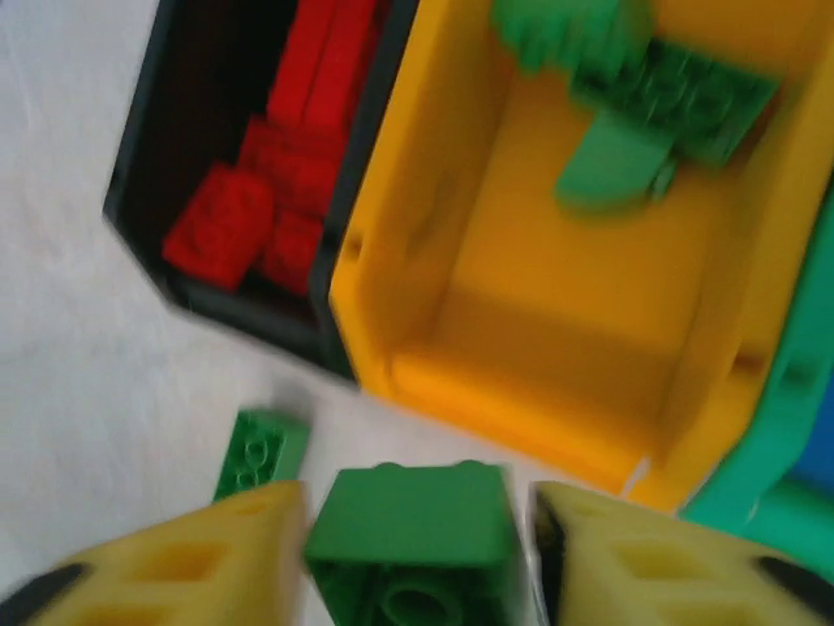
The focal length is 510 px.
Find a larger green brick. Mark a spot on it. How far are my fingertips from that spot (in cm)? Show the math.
Where the fingertips would meet: at (419, 508), depth ≈ 9.3 cm
Larger green brick: at (412, 547), depth ≈ 7.9 cm
Ahead = object depth − fingertip depth = 7.9 − 9.3 = -1.4 cm
Right of the fingertips ≈ -0.1 cm
Down from the fingertips ≈ 0.1 cm
Total distance = √(ahead² + right² + down²) = √((-1.4)² + (-0.1)² + 0.1²) = 1.4 cm
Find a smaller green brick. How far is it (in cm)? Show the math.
Pixel: (267, 446)
Edges: (228, 451), (297, 471)
Size in the image = √((297 − 228)² + (471 − 451)²) = 72 px
True size ≈ 3.5 cm
Depth = focal length × true size ÷ size in the image = 510 × 3.5 ÷ 72 = 24.8 cm
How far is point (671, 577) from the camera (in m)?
0.069
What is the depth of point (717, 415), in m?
0.124
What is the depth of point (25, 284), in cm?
35.9
